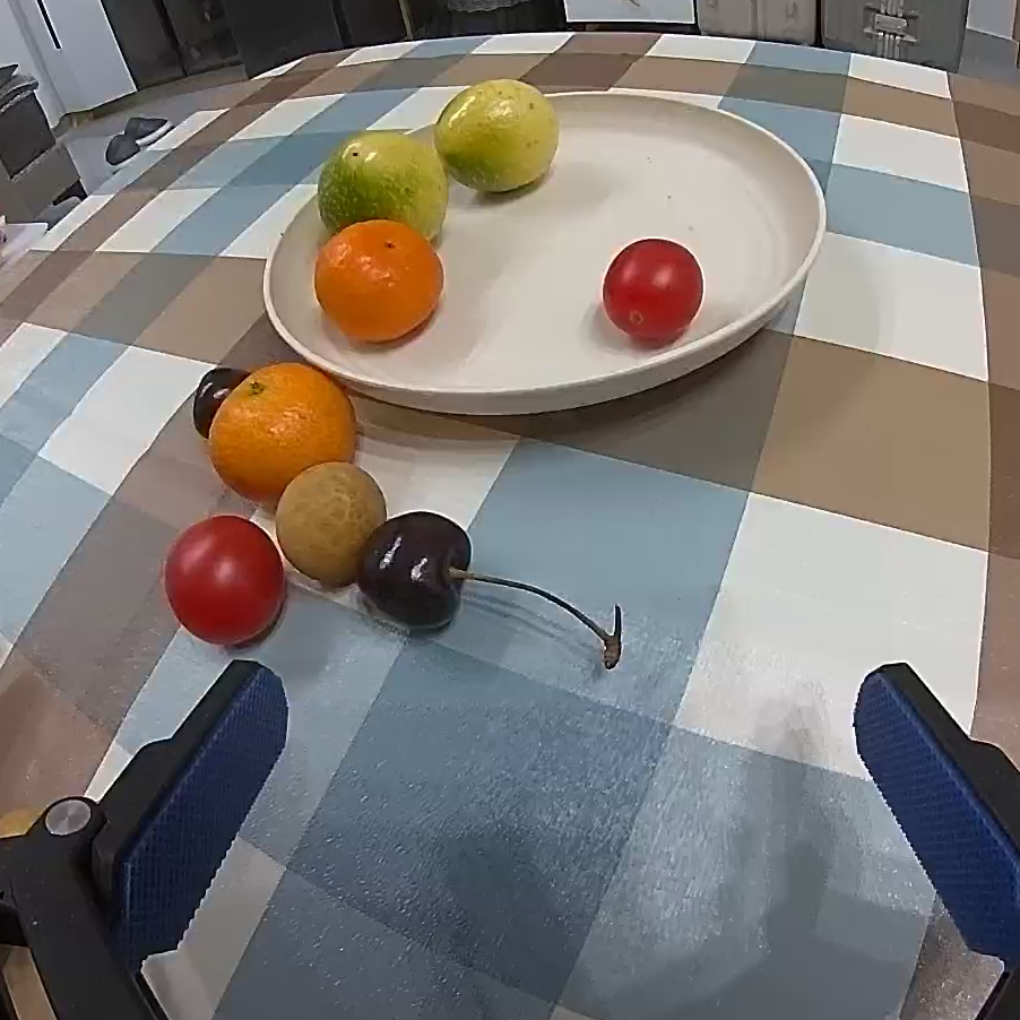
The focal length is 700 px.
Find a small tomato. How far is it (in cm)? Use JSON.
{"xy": [653, 291], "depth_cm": 18.9}
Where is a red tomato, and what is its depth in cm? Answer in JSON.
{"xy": [225, 579], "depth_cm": 14.7}
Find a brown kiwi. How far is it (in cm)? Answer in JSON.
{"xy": [330, 523], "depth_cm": 15.6}
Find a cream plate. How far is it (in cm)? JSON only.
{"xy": [777, 195], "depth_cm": 23.4}
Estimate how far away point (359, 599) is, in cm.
16.8
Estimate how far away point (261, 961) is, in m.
0.113
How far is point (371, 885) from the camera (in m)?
0.124
